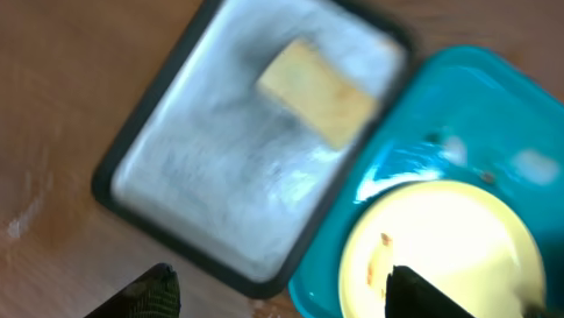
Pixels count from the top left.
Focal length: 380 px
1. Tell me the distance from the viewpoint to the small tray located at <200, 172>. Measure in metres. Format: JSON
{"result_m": 0.343}
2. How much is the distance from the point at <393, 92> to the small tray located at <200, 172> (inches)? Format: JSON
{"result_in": 7.6}
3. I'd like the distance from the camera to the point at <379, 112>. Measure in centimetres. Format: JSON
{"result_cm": 35.1}
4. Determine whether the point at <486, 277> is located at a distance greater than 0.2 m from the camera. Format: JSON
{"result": true}
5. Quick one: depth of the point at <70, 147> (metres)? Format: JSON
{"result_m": 0.348}
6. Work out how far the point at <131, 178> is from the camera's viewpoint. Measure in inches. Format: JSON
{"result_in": 13.3}
